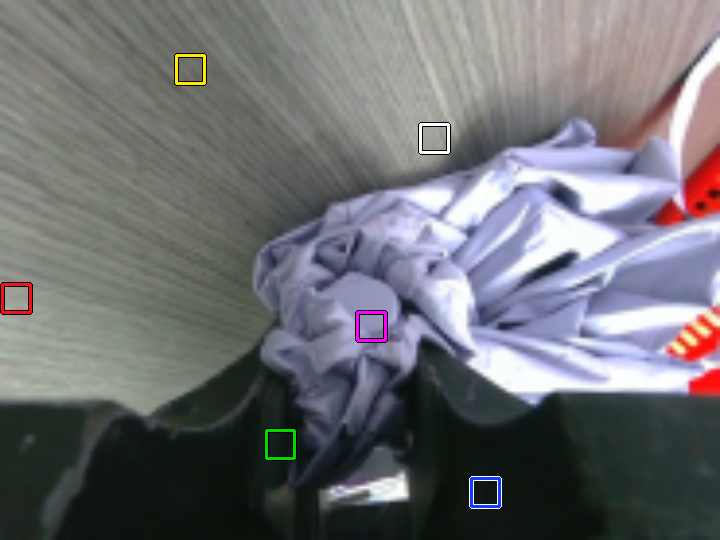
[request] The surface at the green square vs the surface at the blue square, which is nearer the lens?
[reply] the surface at the blue square
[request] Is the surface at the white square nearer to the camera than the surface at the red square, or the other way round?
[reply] the surface at the red square
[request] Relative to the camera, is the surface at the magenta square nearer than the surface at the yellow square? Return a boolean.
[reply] false
